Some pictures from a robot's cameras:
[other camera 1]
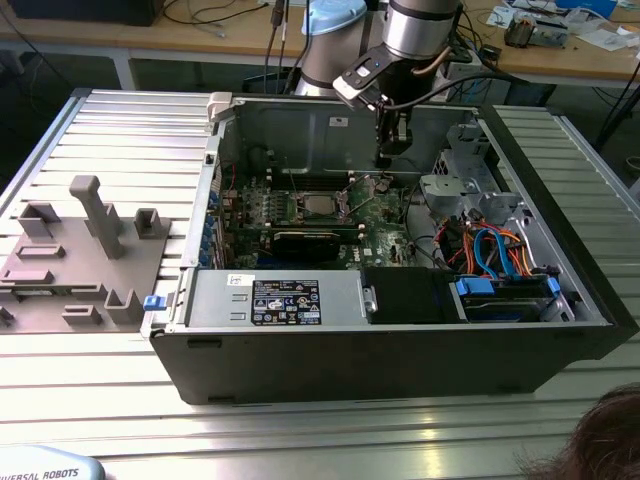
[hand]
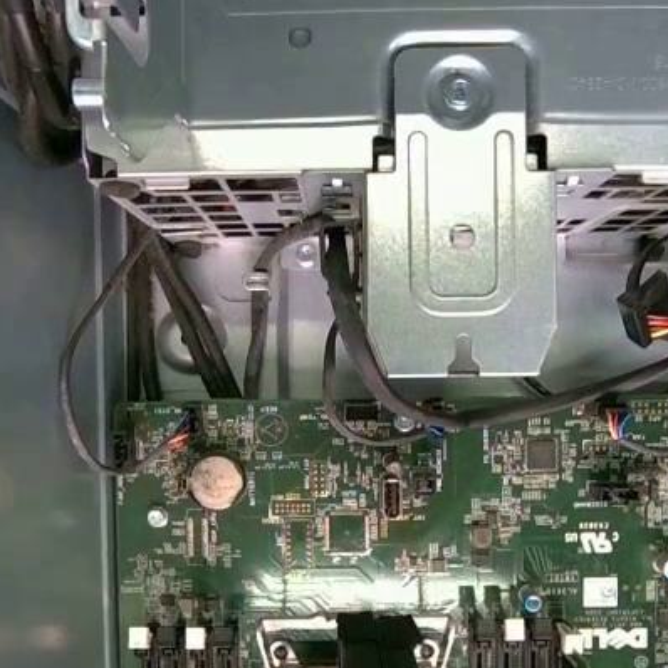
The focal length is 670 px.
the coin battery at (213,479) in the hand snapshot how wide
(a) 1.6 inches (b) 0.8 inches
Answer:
b
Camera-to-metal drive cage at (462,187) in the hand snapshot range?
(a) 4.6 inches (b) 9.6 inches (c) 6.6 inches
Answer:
c
